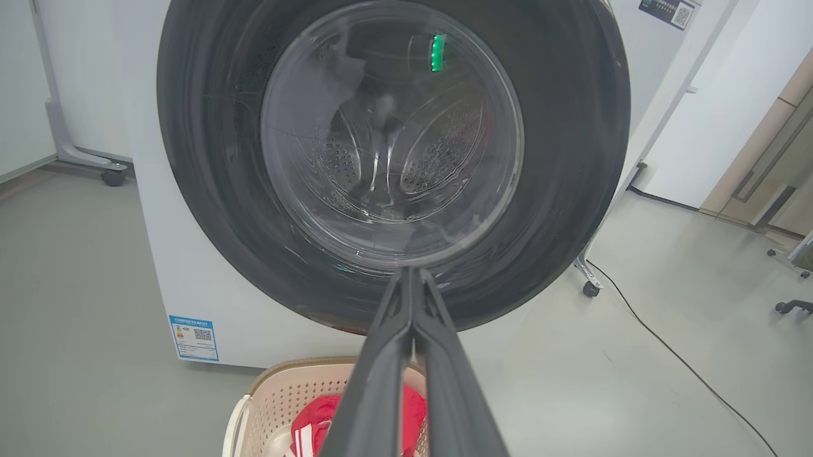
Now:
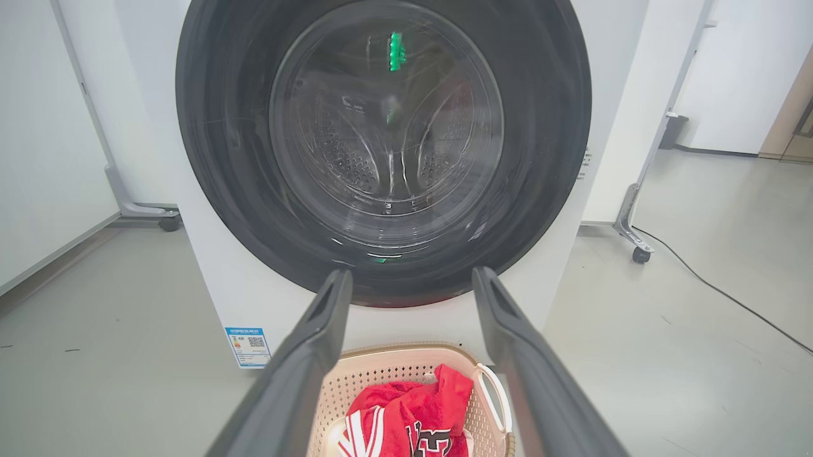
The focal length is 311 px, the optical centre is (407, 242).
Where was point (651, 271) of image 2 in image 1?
[596, 306]
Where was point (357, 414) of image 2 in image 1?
[308, 428]
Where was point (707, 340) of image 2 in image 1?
[637, 378]
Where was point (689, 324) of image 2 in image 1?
[624, 361]
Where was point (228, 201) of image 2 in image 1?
[200, 183]
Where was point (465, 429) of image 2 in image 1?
[415, 449]
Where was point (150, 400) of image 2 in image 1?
[68, 385]
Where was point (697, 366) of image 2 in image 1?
[627, 402]
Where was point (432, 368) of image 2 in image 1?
hidden
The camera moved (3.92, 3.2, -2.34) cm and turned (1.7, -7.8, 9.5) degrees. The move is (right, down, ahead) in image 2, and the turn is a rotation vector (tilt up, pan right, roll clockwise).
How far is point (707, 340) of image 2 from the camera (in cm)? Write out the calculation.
In image 1: (637, 378)
Lens distortion: too large to triangulate
Depth: about 74.1 cm
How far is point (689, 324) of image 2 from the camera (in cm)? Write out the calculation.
In image 1: (624, 361)
Lens distortion: too large to triangulate
Depth: about 78.5 cm
